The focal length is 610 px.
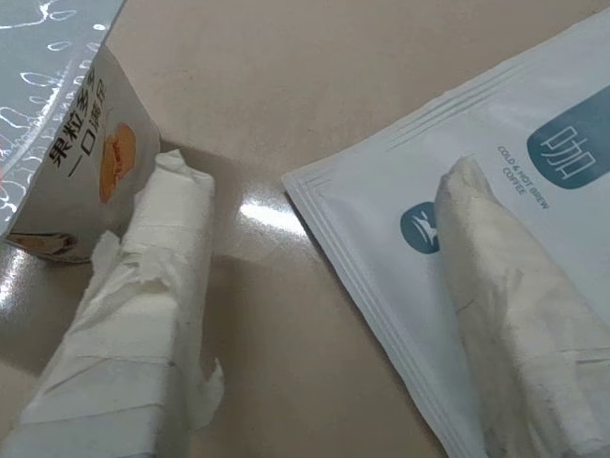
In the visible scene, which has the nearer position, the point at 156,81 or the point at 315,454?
the point at 315,454

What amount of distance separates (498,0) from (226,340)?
0.115m

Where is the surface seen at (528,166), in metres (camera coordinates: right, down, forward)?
(0.053, -0.015, 0.147)

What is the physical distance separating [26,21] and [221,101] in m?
0.065

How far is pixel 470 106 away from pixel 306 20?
0.169ft

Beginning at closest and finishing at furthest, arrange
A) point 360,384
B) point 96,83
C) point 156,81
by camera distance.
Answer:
point 96,83
point 360,384
point 156,81

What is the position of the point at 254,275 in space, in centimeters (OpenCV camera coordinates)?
(-1.3, 1.1, 14.9)

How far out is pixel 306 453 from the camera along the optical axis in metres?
0.136

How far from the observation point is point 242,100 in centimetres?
16.3

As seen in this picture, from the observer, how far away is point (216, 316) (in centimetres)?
14.7

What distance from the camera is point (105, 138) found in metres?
0.128

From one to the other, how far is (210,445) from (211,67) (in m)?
0.098

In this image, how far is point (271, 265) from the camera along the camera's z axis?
0.489 feet

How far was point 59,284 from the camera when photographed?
0.151 meters

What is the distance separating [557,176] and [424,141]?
1.25 inches

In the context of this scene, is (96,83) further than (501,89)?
No

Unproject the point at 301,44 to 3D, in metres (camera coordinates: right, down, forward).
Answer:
(-0.001, -0.051, 0.167)

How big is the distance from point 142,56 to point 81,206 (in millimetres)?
60

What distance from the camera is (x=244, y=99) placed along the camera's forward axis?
6.43 inches

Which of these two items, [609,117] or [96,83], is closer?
[96,83]

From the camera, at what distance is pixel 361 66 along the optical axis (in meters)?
0.164

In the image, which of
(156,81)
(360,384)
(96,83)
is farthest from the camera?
(156,81)

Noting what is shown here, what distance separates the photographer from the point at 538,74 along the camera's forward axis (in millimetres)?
156
